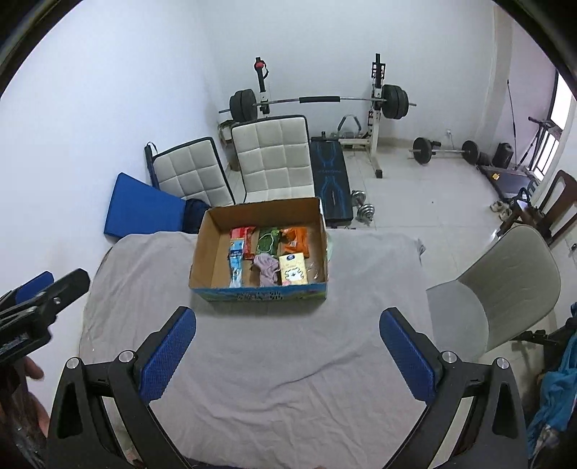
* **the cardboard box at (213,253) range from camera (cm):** 64.7
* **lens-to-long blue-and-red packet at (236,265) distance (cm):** 59.3
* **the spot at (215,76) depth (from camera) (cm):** 156.4
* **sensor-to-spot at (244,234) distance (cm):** 64.4
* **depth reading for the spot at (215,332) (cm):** 52.2
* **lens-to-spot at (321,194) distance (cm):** 159.2
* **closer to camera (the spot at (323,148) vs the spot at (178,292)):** spot at (178,292)
